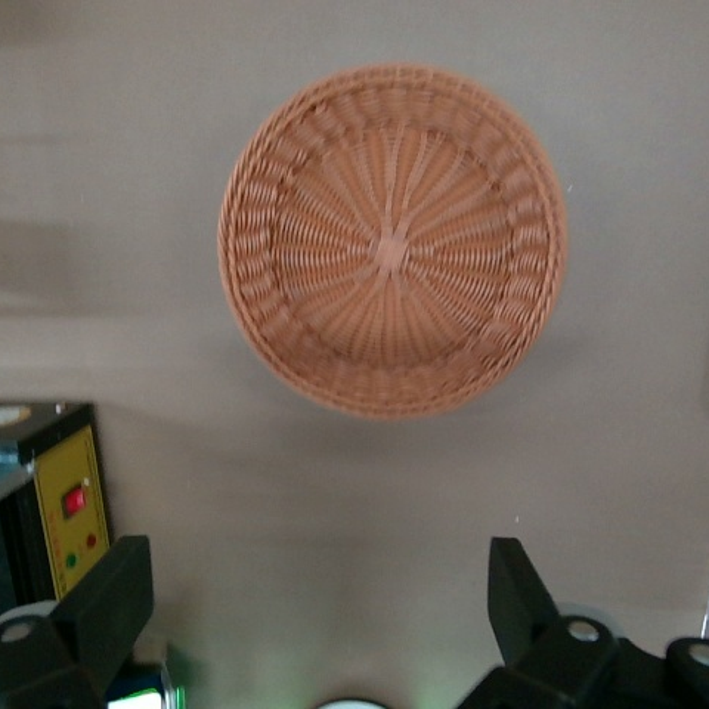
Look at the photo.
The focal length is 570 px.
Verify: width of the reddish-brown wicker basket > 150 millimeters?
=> Yes.
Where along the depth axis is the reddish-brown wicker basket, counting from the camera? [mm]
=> 517 millimeters.
